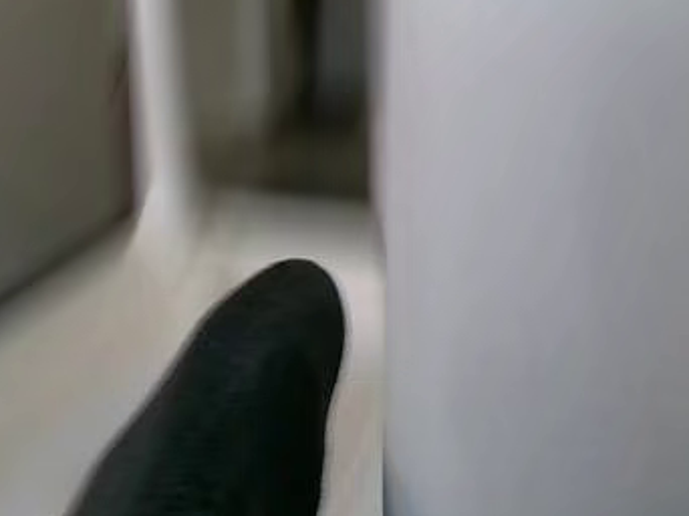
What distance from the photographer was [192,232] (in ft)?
1.98

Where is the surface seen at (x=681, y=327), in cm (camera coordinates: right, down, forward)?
(2.4, 0.5, 5.6)

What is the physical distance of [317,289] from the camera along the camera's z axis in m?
0.09

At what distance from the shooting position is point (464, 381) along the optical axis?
0.204ft

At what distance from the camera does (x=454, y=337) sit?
0.06 metres

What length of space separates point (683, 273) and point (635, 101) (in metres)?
0.01

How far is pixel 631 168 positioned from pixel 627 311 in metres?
0.01

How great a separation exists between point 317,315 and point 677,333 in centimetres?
3.6

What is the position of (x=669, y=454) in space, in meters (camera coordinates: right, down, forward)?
(0.024, 0.014, 0.059)

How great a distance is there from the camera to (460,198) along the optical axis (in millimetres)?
60

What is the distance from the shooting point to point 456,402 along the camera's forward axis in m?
0.06

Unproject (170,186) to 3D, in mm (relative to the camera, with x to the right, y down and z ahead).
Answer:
(-122, -51, 594)

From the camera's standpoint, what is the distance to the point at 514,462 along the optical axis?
0.06 meters

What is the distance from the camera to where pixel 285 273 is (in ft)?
0.29

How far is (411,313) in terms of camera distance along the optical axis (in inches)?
2.57
